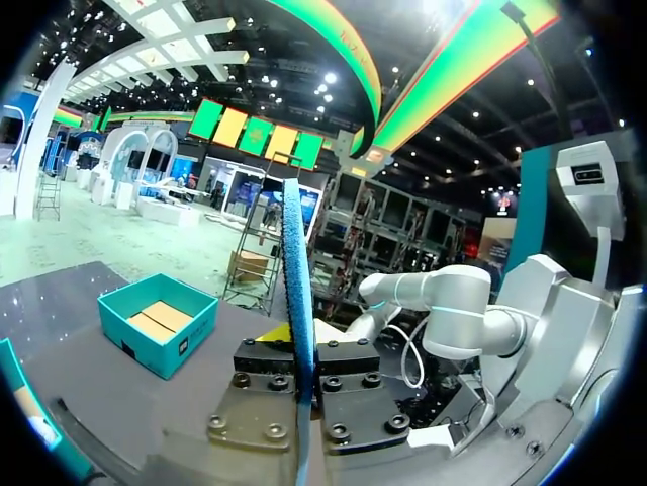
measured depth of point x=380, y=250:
2.42 meters.
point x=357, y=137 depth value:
6.17 meters.
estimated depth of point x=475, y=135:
4.13 meters.
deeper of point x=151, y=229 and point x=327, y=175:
Point x=327, y=175.
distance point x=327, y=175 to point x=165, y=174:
5.15 meters.
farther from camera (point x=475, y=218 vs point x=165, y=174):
Point x=475, y=218.
